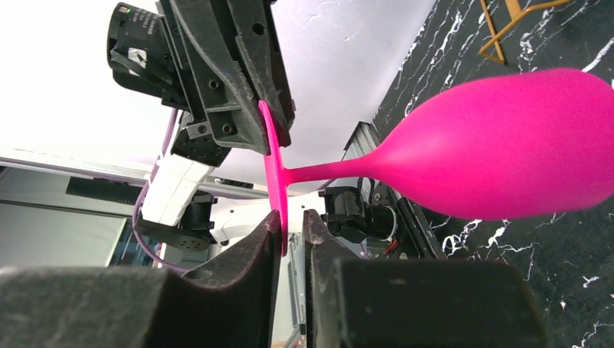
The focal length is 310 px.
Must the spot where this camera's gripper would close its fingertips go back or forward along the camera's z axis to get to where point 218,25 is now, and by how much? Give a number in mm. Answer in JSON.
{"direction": "forward", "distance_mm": 31}

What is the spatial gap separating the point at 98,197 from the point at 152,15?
0.76 m

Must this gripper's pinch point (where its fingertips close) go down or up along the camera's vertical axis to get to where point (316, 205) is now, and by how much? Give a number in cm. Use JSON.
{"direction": "down", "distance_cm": 2.9}

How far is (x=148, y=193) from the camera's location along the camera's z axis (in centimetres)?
43.5

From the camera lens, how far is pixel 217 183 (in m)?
0.84

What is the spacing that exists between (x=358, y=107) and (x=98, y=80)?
0.56m

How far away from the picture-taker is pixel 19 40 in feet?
1.86

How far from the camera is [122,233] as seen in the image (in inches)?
113.29

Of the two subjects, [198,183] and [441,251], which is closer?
[198,183]

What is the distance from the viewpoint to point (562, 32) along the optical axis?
1.164 ft

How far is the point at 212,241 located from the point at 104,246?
2814 mm

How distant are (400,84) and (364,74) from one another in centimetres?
8.7

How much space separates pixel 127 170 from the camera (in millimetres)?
769

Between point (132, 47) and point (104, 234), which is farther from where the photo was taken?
point (104, 234)

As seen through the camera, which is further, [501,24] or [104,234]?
[104,234]

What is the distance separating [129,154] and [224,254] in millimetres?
789

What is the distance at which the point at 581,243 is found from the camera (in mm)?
302

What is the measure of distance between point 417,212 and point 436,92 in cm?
21.1

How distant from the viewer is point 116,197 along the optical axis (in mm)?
858

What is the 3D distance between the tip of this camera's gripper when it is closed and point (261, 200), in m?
0.40

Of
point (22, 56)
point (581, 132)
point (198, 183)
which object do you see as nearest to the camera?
point (581, 132)

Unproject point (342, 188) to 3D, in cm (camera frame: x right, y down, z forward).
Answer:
(5.9, 2.0, 53.7)

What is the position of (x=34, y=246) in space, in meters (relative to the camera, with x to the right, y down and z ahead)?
(-2.247, 0.572, 2.552)

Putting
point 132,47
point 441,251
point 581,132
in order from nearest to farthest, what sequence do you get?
point 581,132
point 132,47
point 441,251

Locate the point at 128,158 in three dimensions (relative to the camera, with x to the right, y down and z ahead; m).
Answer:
(-0.439, -0.046, 0.765)

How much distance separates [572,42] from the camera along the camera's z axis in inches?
13.49

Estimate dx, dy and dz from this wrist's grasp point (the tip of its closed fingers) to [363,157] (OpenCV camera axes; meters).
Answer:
(0.036, -0.028, 0.012)
